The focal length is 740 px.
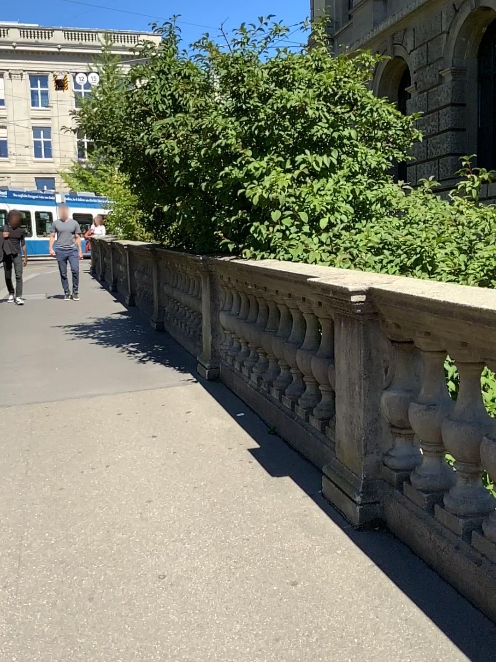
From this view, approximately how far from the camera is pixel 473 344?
96.8 inches

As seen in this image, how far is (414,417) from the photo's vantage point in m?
2.87

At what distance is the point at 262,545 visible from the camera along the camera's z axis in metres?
3.06

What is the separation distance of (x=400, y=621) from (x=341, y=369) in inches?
47.7

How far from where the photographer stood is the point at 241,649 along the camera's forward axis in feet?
7.64

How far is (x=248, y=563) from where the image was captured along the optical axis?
2913mm

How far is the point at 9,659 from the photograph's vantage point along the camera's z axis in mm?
2340

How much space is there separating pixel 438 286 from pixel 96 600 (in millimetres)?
1673

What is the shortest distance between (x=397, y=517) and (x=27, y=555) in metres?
1.54

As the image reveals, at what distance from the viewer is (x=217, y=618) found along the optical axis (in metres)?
2.52

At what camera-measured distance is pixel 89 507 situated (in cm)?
356

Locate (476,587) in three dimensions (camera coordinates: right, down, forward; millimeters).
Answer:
(768, 859, 2472)

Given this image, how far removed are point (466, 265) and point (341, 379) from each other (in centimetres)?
180

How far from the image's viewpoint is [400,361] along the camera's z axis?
10.4ft

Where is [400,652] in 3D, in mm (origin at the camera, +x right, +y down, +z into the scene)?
(470, 990, 2266)

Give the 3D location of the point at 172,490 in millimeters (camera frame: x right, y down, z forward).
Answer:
(-383, 807, 3737)
